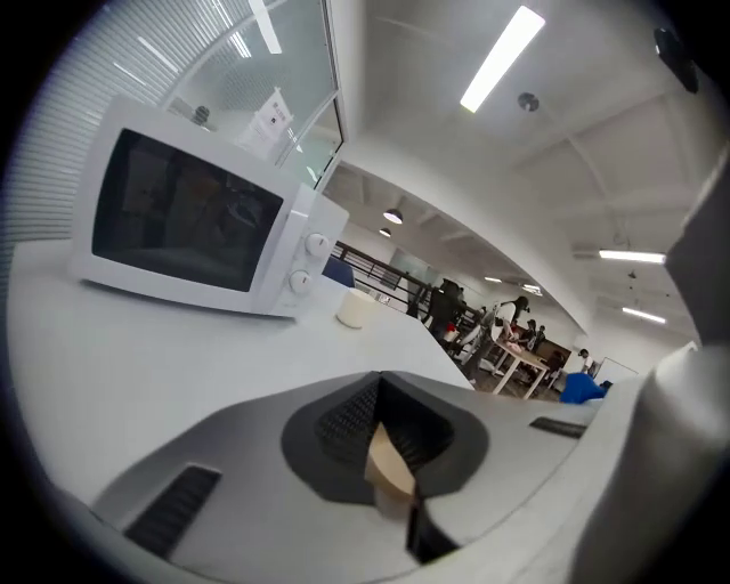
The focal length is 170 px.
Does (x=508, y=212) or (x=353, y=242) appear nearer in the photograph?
(x=508, y=212)

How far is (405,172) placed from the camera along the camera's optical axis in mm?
2149

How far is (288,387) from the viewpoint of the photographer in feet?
0.619

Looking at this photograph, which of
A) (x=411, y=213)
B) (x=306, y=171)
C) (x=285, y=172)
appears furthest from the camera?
(x=411, y=213)

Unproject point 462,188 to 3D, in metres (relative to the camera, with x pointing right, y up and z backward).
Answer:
(1.324, 1.487, -2.210)

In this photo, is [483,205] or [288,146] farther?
[483,205]

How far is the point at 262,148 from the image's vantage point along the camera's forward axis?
914 mm

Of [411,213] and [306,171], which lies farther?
[411,213]

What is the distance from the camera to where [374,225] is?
3.777 meters

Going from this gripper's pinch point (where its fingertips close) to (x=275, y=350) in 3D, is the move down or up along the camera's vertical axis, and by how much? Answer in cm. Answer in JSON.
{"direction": "down", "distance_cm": 4.5}

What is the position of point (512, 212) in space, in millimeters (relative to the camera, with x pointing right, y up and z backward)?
(2326, 1262, -2294)

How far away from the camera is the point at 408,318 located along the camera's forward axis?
2.836ft

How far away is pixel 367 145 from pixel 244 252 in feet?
8.837

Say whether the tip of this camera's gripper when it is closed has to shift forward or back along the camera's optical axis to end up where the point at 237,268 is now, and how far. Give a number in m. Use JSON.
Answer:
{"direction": "forward", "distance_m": 0.112}

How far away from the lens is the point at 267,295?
26.8cm

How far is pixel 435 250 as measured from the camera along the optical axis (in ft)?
12.653

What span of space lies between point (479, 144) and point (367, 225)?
2.692m

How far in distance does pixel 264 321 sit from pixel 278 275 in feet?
0.324

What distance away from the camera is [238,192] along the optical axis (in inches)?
7.00

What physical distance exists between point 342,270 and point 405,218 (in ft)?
9.677

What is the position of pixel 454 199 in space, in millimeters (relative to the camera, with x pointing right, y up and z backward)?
(1184, 1311, -2244)

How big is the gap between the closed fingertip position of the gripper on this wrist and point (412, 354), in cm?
39.4

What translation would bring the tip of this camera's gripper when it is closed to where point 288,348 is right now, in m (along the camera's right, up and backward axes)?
(-0.151, -0.048, -0.149)

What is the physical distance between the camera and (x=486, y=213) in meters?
2.297

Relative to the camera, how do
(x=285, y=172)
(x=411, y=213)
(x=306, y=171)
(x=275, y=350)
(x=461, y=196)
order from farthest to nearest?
(x=411, y=213) > (x=461, y=196) > (x=306, y=171) > (x=275, y=350) > (x=285, y=172)

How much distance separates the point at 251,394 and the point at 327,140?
2.389 metres

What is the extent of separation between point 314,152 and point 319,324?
6.606 feet
